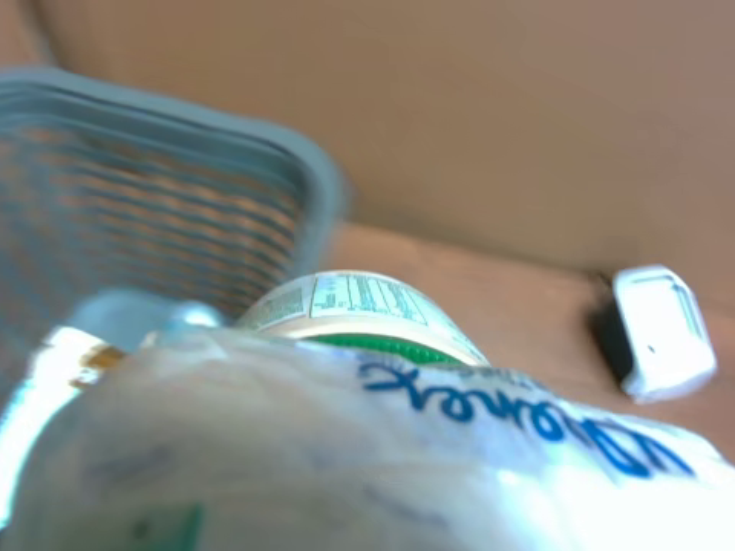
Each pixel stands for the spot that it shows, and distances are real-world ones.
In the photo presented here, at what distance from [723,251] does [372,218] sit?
0.434 meters

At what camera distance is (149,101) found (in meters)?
0.361

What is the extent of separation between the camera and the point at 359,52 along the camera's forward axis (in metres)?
0.511

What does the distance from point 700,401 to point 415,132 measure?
46.5cm

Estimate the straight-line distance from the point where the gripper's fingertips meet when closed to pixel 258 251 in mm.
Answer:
363

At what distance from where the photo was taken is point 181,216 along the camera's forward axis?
17.07 inches

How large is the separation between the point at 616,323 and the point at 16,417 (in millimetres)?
612

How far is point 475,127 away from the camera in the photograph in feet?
1.808

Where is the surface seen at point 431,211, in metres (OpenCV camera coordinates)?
(0.083, -0.084, 0.666)

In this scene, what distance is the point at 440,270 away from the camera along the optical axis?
66.6 cm

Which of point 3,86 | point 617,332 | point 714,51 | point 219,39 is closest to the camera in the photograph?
point 3,86

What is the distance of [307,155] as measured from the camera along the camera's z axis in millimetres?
344

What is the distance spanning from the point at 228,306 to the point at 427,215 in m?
0.296

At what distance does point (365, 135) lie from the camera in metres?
0.591

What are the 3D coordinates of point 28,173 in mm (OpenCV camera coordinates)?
(-285, -86, 402)

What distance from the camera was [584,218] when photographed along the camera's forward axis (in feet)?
2.033

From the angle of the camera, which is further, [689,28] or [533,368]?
[533,368]

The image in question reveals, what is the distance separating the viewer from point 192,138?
0.365m

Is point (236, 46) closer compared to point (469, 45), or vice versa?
point (469, 45)

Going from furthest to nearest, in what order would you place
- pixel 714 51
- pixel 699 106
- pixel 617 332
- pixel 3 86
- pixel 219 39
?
1. pixel 617 332
2. pixel 219 39
3. pixel 699 106
4. pixel 714 51
5. pixel 3 86

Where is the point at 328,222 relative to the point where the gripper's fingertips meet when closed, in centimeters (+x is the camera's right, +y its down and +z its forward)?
(-2.0, -6.7, 22.0)

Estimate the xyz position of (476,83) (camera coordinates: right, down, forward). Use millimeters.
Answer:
(111, -195, 510)

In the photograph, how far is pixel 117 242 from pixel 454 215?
0.407 meters

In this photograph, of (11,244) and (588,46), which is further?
(588,46)

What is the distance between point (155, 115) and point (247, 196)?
0.089 m

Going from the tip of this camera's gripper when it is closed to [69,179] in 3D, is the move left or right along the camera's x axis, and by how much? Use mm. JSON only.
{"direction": "left", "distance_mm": 257}

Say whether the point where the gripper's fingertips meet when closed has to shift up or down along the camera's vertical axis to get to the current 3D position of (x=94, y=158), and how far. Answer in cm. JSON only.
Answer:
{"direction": "up", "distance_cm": 13.1}
